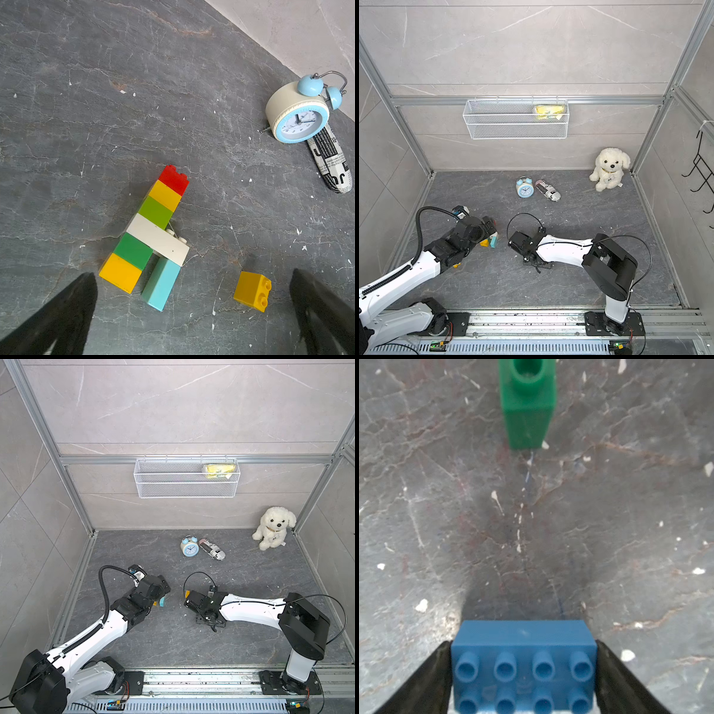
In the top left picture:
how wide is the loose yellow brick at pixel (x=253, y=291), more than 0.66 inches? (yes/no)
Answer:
yes
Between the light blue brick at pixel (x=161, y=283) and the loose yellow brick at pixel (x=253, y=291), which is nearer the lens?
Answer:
For the loose yellow brick at pixel (x=253, y=291) versus the light blue brick at pixel (x=161, y=283), closer to the camera is the light blue brick.
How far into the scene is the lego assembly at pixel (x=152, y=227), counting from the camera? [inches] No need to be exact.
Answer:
The depth of the lego assembly at pixel (x=152, y=227) is 8 inches.
